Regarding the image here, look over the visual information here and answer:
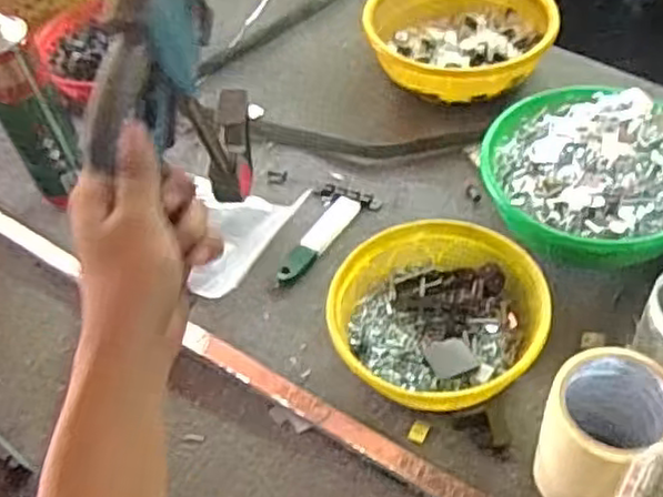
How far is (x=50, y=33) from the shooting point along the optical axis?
945 mm

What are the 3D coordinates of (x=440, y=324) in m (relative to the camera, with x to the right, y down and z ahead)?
(0.101, 0.071, 0.677)

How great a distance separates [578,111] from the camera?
0.774 metres

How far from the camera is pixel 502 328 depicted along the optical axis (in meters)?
0.670

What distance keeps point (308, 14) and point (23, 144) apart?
0.458 meters

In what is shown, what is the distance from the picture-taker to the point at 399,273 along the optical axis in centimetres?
71.4

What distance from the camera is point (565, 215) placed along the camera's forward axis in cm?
68.7

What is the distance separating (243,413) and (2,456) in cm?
19.3

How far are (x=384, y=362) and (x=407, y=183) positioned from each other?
25.6 cm

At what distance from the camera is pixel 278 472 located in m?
0.628

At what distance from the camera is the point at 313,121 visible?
0.918m

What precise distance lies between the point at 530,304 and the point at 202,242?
31.6cm

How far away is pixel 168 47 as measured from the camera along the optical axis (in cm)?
46.8

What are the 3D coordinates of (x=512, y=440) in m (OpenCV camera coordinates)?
(0.154, 0.164, 0.614)

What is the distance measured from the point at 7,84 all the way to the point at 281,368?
0.386m

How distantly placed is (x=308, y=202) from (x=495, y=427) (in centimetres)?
32.4

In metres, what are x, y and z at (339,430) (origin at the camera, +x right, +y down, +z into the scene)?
(0.008, 0.157, 0.635)

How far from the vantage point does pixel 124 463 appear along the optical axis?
1.325ft
